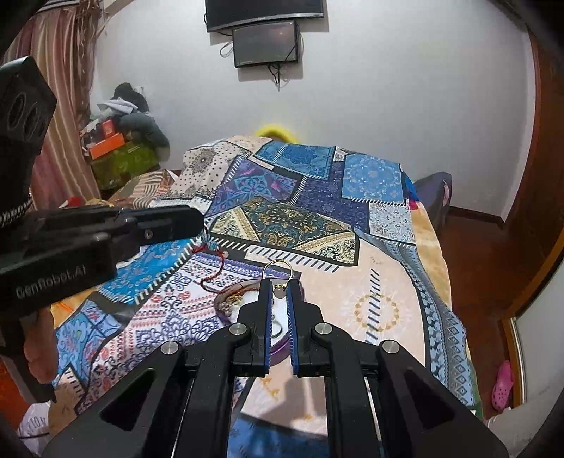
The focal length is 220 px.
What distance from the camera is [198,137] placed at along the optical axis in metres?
1.470

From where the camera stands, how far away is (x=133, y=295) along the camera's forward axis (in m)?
0.243

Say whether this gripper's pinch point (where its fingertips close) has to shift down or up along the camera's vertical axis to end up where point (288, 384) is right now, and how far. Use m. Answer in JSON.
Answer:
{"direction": "down", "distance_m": 0.104}

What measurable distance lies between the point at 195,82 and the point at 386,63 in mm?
1262

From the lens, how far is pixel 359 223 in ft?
1.700

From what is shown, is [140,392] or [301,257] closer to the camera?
[140,392]

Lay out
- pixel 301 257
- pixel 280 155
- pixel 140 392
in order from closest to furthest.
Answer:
pixel 140 392 → pixel 301 257 → pixel 280 155

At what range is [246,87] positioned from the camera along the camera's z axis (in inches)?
46.24

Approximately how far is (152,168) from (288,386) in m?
1.897

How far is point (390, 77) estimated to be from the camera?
0.911 metres

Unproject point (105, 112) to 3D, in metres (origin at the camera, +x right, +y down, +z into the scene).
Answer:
(-1.307, -0.929, 1.105)

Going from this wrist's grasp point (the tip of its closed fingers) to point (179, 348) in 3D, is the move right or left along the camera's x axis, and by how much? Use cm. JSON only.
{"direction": "left", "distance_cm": 3.5}

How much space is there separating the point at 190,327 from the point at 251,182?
417 mm

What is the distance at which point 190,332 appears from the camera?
0.228 m

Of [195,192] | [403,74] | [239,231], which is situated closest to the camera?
[239,231]

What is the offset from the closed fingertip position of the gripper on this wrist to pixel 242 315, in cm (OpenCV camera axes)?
(-1.5, 0.0, -3.9)

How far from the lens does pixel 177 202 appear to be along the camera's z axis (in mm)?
582

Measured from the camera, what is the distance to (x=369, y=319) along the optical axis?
21.1cm

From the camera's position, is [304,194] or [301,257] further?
[304,194]

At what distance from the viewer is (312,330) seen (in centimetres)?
7.6

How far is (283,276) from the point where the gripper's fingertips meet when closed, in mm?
159

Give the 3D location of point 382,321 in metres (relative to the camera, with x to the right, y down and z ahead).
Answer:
(0.119, 0.097, 0.205)

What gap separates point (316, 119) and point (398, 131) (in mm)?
534

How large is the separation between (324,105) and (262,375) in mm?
1401

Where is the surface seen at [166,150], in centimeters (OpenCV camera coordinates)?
(-91.8, -69.8, 159.8)

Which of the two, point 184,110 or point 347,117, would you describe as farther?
point 184,110

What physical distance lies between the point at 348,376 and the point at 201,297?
0.826ft
